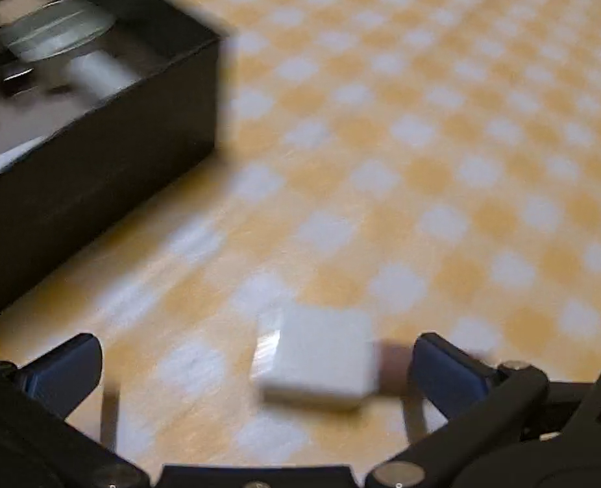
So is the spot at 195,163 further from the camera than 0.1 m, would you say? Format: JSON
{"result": true}

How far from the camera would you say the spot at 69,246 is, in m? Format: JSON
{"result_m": 0.186}

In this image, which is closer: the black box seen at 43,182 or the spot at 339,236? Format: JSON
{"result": "black box seen at 43,182"}

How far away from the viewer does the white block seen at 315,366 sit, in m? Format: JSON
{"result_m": 0.158}

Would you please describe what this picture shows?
A robot gripper's two dark fingers are over a yellow-and-white checked surface, with a small white block-like object near the right finger and a black open box holding some items at the upper left.

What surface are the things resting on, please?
A yellow-and-white checked tablecloth.

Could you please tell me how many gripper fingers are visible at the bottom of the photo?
Two gripper fingers are visible.

